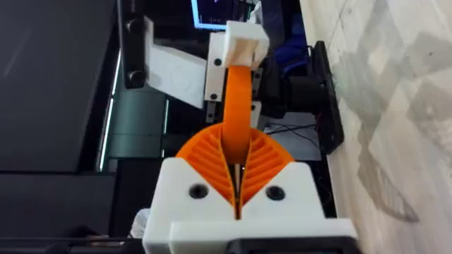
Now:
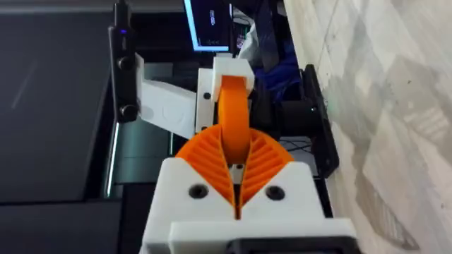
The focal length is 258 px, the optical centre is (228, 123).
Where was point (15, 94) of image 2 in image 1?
[8, 61]
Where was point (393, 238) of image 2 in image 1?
[394, 212]
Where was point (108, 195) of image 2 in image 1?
[102, 168]
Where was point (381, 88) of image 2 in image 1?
[398, 64]
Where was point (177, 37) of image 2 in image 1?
[177, 12]
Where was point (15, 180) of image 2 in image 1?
[7, 149]
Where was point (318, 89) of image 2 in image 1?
[328, 66]
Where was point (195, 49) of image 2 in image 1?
[196, 25]
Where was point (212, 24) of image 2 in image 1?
[215, 1]
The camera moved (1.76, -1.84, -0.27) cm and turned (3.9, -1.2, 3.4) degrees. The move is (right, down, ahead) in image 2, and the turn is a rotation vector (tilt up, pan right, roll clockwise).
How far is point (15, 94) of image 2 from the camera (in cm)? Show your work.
Match in image 1: (8, 61)
Lens distortion: small
Corrected for the turn = (8, 61) rotated by (-3.9, 1.2, -3.4) degrees = (17, 93)
Shift in x = 17 - 15 = 2 px, too small to triangulate
Depth ≈ 265.3 cm
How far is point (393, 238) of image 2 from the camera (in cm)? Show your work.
Match in image 1: (394, 212)
Lens distortion: small
Corrected for the turn = (394, 212) rotated by (-3.9, 1.2, -3.4) degrees = (412, 223)
Shift in x = 412 - 393 = 19 px
Pixels from centre = 412 - 228 = 184 px
Depth = (focal length × move right - pixels from centre × move ahead) / shift = (258 × 1.76 - 184 × (-0.27)) / 19 = (454.08 - (-49.68)) / 19 = 503.76 / 19 = 26.5 cm
